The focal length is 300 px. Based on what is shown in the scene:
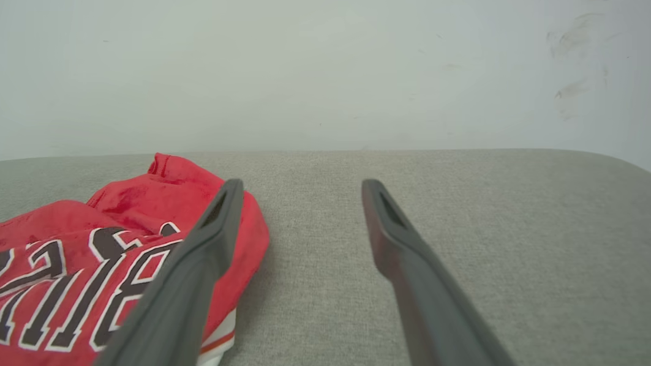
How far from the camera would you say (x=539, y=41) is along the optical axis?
50.5cm

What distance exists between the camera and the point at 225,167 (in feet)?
1.260

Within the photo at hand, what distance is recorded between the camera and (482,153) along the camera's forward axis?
0.401 metres

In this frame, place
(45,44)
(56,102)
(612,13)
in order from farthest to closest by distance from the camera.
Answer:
1. (56,102)
2. (45,44)
3. (612,13)

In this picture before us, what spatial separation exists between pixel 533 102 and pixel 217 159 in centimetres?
56.1

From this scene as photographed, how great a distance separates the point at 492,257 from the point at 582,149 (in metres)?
0.521

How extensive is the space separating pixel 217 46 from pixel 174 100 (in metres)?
0.154

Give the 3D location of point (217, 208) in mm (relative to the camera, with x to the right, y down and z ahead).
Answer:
(-34, 8, 91)

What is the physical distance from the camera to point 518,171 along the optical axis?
35.8 cm

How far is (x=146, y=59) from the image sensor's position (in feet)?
1.816

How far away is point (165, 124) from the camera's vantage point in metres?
0.626

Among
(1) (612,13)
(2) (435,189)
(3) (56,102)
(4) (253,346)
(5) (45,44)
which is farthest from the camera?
(3) (56,102)

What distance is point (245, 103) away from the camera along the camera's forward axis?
1.934 feet

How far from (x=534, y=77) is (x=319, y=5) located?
0.395m

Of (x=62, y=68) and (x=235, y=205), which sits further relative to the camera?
(x=62, y=68)

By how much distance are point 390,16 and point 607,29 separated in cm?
35.0

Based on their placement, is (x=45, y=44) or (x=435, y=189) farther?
(x=45, y=44)

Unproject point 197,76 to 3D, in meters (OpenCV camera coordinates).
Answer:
(-0.256, -0.213, 0.566)

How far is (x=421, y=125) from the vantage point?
0.594 meters

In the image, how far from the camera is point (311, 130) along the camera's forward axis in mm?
612

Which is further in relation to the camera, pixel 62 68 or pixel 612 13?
pixel 62 68

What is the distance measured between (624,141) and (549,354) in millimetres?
617

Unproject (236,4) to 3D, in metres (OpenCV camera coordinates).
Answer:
(-0.155, -0.314, 0.495)
